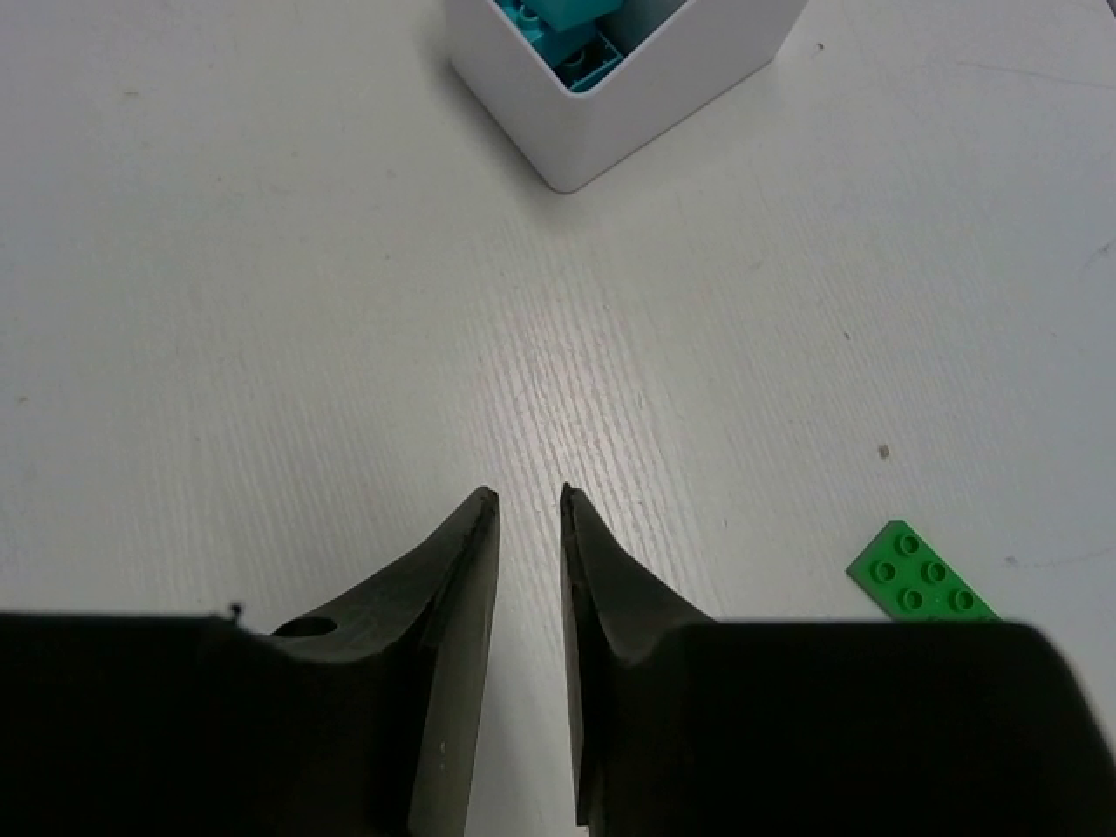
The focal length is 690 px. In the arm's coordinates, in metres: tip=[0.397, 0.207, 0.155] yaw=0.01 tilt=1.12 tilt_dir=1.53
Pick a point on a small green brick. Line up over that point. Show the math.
Small green brick: at (916, 588)
Going straight down, the gripper lands at: (504, 543)
Error right in the picture ≈ 0.173 m
Error up in the picture ≈ -0.017 m
Picture right, in the arm's axes = (cos(yaw), sin(yaw)) = (cos(0.01), sin(0.01)) = (1.000, 0.010)
Picture up, in the arm's axes = (-sin(yaw), cos(yaw)) = (-0.010, 1.000)
Move = error right × picture right + error up × picture up = 0.173 × (1.000, 0.010) + (-0.017) × (-0.010, 1.000) = (0.173, -0.015) m
Target = tip + move = (0.397, 0.207) + (0.173, -0.015) = (0.570, 0.192) m
Length of the move = √(0.173² + (-0.015)²) = 0.174 m
Already lined up (within 0.02 m)? 0.174 ≥ 0.02, so no
